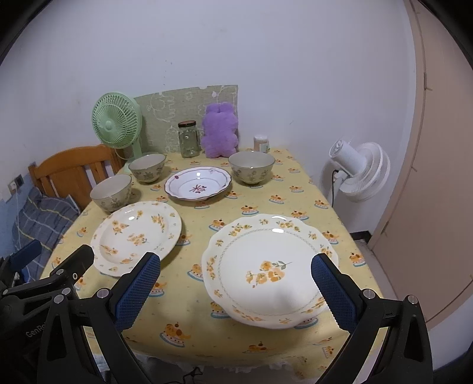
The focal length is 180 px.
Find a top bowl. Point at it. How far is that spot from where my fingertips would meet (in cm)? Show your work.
Where the fingertips would meet: pixel (236, 252), depth: about 12.9 cm
Top bowl: pixel (252, 169), depth: about 44.2 cm
Ahead = object depth - fingertip depth = 44.2 - 12.9 = 31.3 cm
Right of the fingertips: about 4.0 cm
Down from the fingertips: about -11.6 cm
Straight-line distance = sqrt(ahead^2 + right^2 + down^2) = sqrt(31.3^2 + 4.0^2 + (-11.6)^2) = 33.6 cm
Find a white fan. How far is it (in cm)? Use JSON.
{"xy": [363, 168], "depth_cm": 60.6}
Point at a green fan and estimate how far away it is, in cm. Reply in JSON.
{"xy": [117, 119], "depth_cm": 45.6}
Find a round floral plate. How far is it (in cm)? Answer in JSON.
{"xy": [257, 261], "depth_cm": 29.2}
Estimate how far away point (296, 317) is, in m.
0.187
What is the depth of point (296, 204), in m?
0.427
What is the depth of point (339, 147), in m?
0.619
